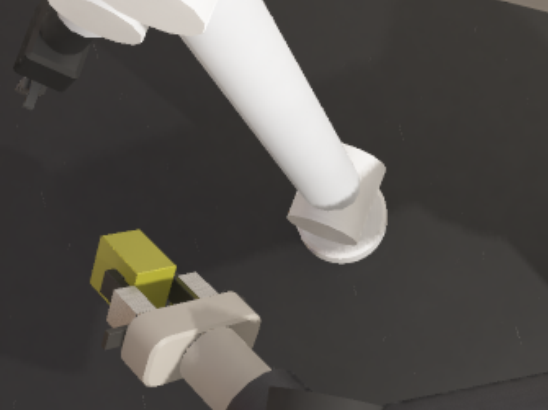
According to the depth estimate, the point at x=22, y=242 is 1142 millimeters from the camera.
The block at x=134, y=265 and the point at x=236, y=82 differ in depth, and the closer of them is the point at x=236, y=82.
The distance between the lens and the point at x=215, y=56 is 657 millimeters.
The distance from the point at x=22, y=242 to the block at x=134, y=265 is 329 millimeters.
